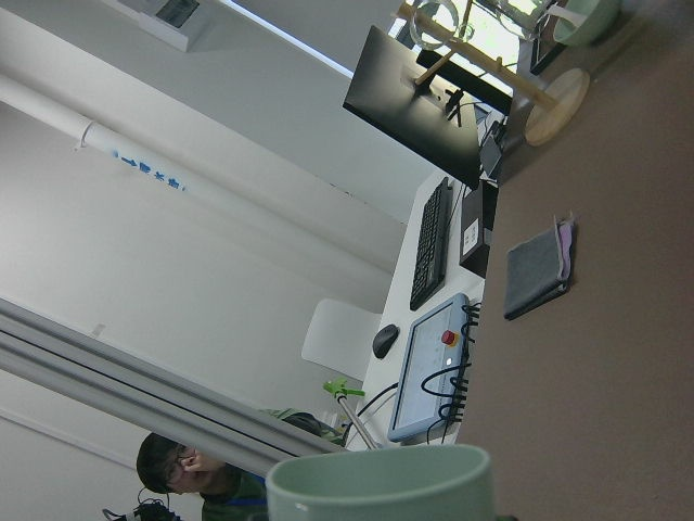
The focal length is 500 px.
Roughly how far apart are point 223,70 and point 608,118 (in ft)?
7.324

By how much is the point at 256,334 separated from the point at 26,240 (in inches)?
47.99

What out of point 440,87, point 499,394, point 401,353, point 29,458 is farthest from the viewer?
point 29,458

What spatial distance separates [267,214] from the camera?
9.045ft

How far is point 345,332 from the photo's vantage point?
2.325m

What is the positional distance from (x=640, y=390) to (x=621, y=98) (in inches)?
18.47

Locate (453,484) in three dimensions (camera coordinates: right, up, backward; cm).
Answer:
(3.3, -6.8, -15.5)

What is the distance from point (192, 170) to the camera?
105.66 inches

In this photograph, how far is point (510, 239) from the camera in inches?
33.90

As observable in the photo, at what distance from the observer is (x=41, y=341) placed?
20.93 inches

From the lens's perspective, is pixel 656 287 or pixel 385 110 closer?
pixel 656 287

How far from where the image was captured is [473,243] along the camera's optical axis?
1.066m

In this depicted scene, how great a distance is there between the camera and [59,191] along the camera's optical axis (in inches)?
103.25

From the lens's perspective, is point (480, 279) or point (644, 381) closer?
point (644, 381)

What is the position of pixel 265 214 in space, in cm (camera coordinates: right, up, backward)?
(-45.0, 26.8, -275.2)

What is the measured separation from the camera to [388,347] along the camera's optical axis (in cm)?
140.8

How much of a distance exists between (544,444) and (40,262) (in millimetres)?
2560

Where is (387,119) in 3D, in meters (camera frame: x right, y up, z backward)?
(0.078, 0.280, -0.984)

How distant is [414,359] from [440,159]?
458mm

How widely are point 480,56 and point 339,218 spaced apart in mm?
1885

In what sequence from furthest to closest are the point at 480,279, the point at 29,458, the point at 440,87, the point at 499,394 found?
the point at 29,458 → the point at 440,87 → the point at 480,279 → the point at 499,394

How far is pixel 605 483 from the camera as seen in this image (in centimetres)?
47.2

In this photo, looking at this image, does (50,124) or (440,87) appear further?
(50,124)
